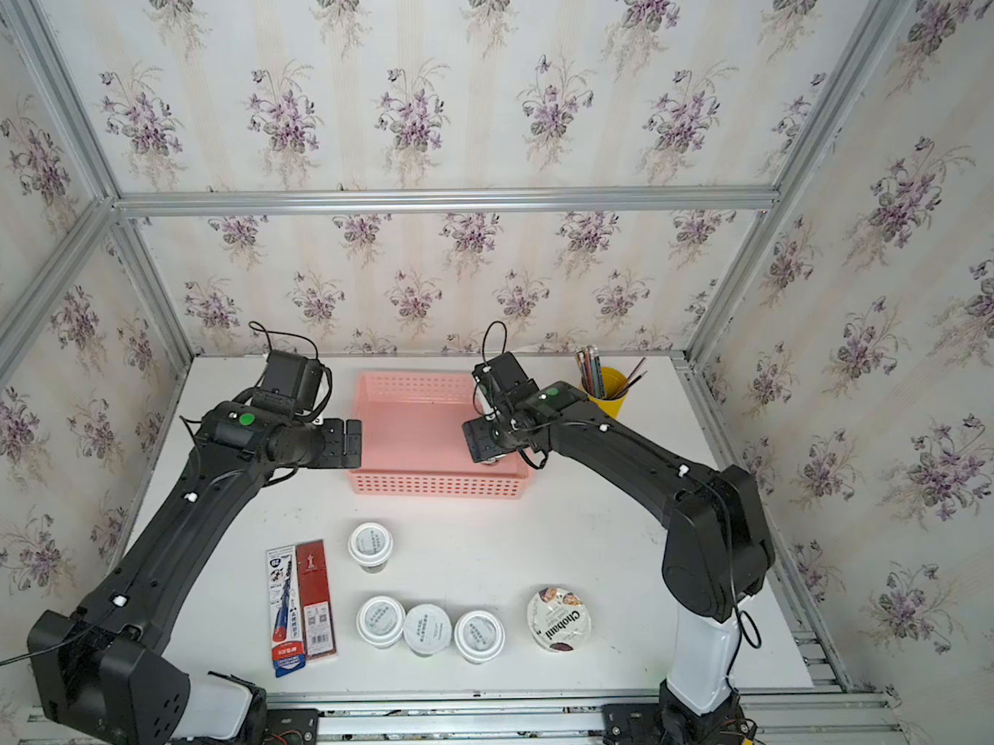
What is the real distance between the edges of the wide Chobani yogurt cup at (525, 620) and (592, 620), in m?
0.103
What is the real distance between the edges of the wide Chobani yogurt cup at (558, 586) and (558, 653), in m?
0.096
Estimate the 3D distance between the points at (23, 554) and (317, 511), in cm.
43.4
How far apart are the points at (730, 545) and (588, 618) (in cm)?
34.1
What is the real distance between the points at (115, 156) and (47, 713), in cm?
85.3
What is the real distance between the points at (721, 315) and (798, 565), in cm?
52.8
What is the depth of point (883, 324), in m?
0.793
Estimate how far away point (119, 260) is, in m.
1.011
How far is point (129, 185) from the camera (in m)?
0.943
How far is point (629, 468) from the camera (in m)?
0.560
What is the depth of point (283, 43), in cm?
80.1
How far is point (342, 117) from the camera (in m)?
0.882
